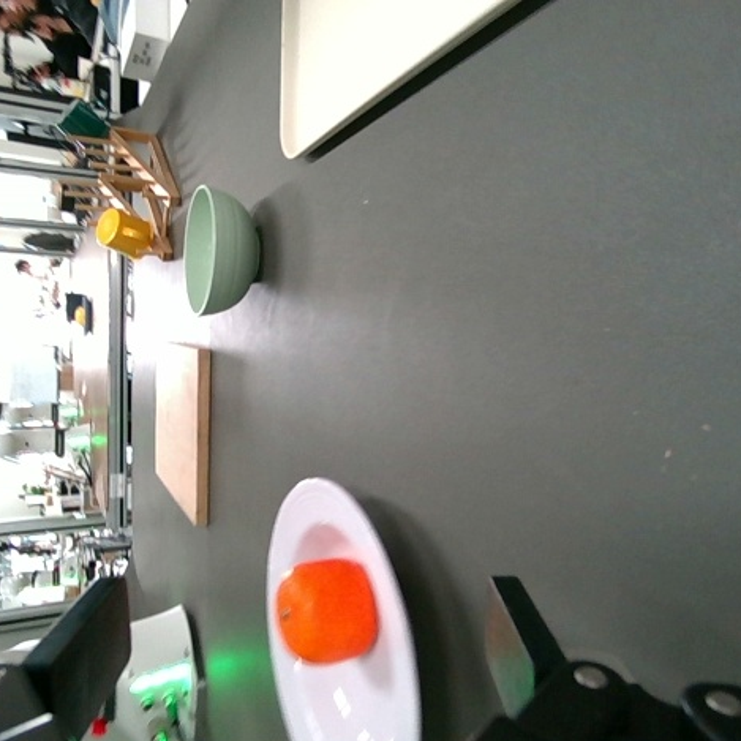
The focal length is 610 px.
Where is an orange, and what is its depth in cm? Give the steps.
Location: (326, 609)
Edge pixels: (317, 562), (334, 660)
Size in the image = √((334 - 317)² + (660 - 562)²) = 99 px
True size ≈ 6.1 cm
Depth = focal length × true size / size in the image = 610 × 6.1 / 99 = 37.6 cm
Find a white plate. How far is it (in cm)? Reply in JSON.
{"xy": [348, 710], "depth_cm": 41.9}
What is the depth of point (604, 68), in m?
0.245
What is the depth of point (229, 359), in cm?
73.3
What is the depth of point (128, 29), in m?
1.158
